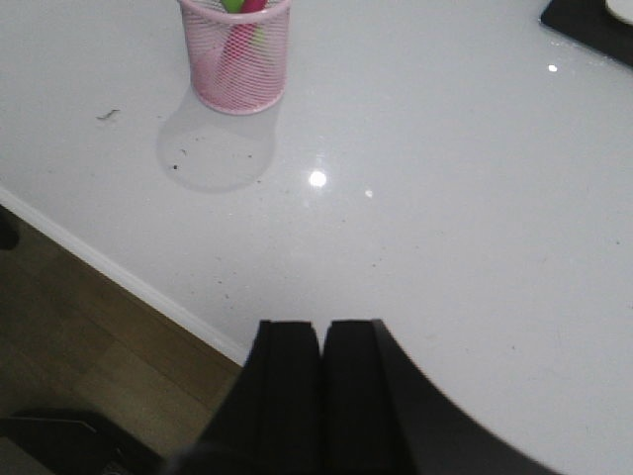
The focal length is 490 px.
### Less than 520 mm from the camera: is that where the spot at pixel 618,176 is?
Yes

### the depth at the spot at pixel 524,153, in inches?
Somewhere near 16.4 in.

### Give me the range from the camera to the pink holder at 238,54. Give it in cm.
About 35.3 cm.

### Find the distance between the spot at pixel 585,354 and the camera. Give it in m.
Looks like 0.337 m.

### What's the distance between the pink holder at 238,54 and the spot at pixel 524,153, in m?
Close to 0.250 m.

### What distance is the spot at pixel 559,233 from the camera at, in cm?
Looks like 38.2 cm.

